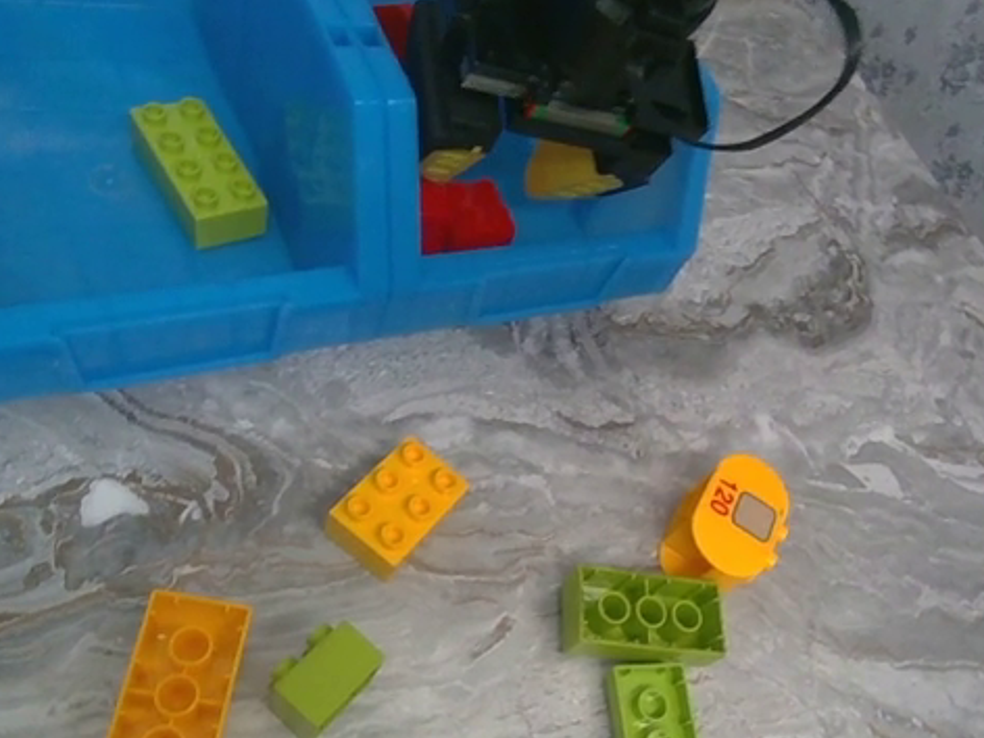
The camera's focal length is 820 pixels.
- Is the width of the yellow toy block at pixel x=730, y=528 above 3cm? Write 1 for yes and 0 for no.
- 1
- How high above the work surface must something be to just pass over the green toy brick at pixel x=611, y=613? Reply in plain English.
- The top of the green toy brick at pixel x=611, y=613 is 2.3cm above the work surface.
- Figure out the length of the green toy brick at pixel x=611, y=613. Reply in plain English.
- Measured along its longest side, the green toy brick at pixel x=611, y=613 is about 6.7cm.
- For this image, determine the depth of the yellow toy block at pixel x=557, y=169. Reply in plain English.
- The distance between the lens and the yellow toy block at pixel x=557, y=169 is 36.2cm.
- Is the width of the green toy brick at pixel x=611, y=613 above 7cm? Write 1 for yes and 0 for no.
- 0
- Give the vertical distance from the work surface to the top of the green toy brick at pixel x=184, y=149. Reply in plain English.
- The top of the green toy brick at pixel x=184, y=149 is 2.6cm above the work surface.
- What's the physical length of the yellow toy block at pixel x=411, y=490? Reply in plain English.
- The longest visible dimension of the yellow toy block at pixel x=411, y=490 is 5.1cm.
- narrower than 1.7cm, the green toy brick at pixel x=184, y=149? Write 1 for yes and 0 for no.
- 0
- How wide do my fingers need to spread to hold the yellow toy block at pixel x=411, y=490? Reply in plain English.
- The real-world width of the yellow toy block at pixel x=411, y=490 is close to 3.2cm.
